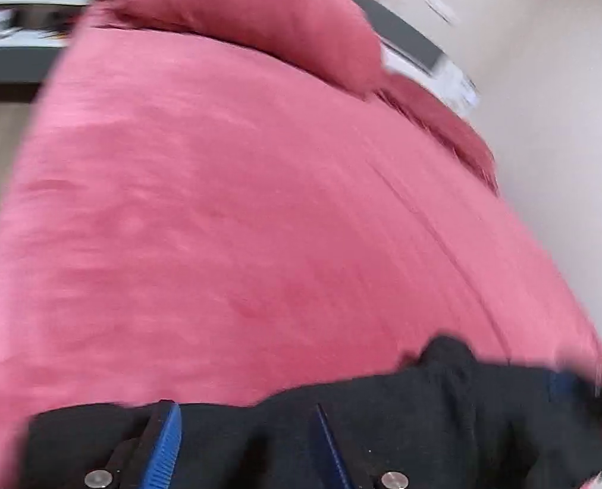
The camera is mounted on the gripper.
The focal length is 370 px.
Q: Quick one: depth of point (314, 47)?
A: ~0.963 m.
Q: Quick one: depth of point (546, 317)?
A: ~0.694 m.
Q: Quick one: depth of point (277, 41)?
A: ~0.921 m.
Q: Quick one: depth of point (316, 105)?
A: ~0.763 m.
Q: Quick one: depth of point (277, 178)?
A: ~0.422 m.
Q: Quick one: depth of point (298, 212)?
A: ~0.390 m.
